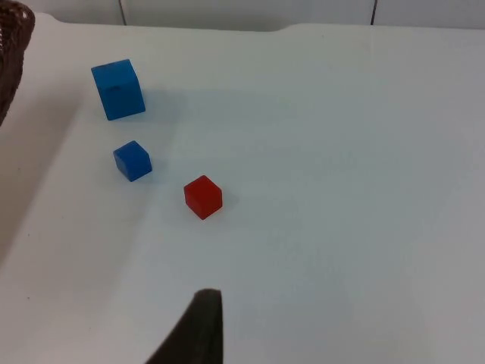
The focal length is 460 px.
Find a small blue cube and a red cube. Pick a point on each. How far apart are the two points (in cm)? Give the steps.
Small blue cube: pixel (133, 161), depth ~ 51.1 cm
Red cube: pixel (203, 198), depth ~ 47.3 cm
Difference in the image plane ~ 9.0 cm
Depth difference = 51.1 - 47.3 = 3.8 cm
Total distance = sqrt(difference in the image plane**2 + depth difference**2) = sqrt(9.0**2 + 3.8**2) = 9.8 cm
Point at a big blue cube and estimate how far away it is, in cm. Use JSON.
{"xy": [117, 89], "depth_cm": 56.8}
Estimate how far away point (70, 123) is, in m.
0.595
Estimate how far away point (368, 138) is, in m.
0.559
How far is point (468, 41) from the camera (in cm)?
68.4
